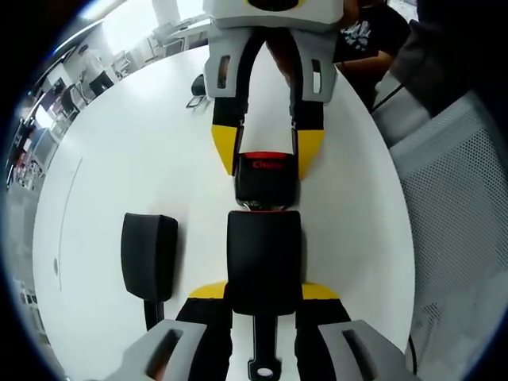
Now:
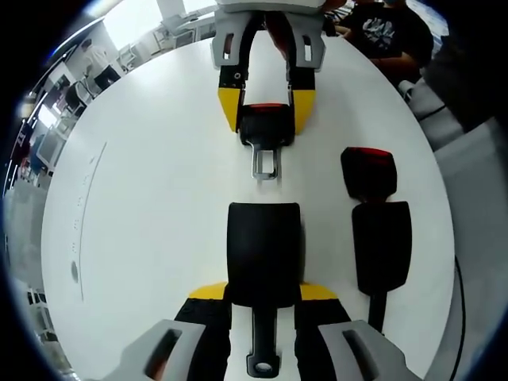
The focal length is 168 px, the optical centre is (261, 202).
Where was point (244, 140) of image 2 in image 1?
moved
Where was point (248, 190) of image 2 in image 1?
[154, 195]
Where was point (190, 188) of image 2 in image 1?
[121, 193]
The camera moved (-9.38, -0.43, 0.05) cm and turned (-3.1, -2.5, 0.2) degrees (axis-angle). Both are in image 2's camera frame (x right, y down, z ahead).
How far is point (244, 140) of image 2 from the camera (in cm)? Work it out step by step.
Same point in image 1: it moved, so can't triangulate
Depth ≈ 15.4 cm
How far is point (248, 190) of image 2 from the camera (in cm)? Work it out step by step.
Same point in image 1: (154, 195)
Lens distortion: too large to triangulate
Depth ≈ 15.6 cm
